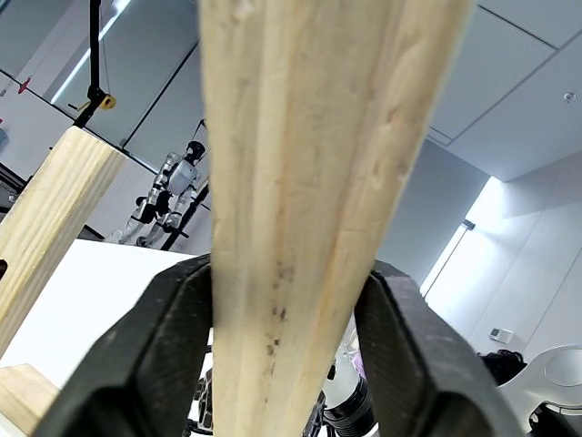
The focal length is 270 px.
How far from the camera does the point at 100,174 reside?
189mm

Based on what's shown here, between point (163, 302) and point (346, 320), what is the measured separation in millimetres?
51

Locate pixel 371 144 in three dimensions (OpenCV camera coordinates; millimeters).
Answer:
(15, -18, 53)

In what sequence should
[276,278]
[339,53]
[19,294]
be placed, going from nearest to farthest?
[339,53] < [276,278] < [19,294]

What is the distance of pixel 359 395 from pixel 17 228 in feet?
1.021

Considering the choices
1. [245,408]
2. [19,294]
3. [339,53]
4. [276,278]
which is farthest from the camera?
[19,294]

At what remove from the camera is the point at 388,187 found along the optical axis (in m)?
0.058

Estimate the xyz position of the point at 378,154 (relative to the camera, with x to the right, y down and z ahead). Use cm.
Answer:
(1.7, -1.6, 5.4)

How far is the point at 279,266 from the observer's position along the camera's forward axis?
0.067 m

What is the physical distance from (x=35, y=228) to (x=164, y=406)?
0.185 m

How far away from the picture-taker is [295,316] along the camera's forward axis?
75mm

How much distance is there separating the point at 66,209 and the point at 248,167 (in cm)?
18.4

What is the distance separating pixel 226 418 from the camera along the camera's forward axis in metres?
0.104

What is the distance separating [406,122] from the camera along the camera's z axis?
0.051 metres

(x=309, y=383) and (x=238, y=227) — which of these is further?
(x=309, y=383)

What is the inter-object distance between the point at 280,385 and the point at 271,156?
73 millimetres

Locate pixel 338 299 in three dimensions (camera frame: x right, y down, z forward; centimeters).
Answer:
(1.3, 1.7, 7.4)

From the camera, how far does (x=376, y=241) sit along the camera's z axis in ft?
0.214

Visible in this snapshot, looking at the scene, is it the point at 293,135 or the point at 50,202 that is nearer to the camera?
the point at 293,135

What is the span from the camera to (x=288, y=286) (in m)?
0.070

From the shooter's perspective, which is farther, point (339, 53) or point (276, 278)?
point (276, 278)

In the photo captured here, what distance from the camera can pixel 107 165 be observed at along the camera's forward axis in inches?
7.52

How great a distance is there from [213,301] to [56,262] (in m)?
0.169
